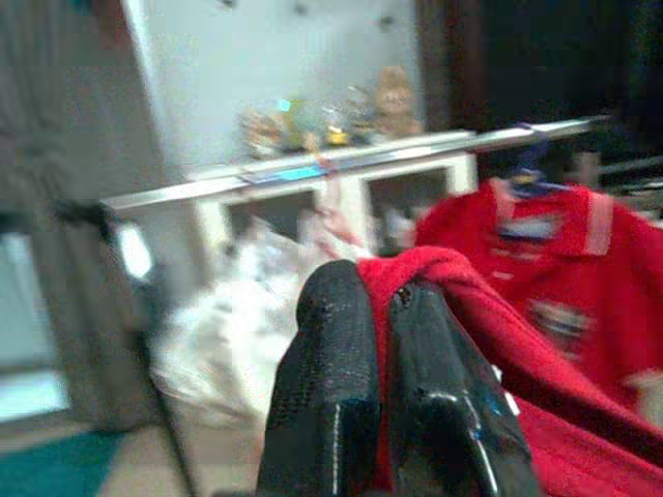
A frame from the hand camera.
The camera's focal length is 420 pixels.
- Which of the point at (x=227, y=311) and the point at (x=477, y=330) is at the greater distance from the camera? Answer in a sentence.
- When the point at (x=227, y=311) and the point at (x=477, y=330) are compared by camera distance, the farther is the point at (x=227, y=311).
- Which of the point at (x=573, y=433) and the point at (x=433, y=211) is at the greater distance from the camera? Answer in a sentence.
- Of the point at (x=573, y=433) and the point at (x=433, y=211), the more remote from the camera is the point at (x=433, y=211).
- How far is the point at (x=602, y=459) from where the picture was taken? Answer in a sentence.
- From the lens, the point at (x=602, y=459) is about 9.3 centimetres away.
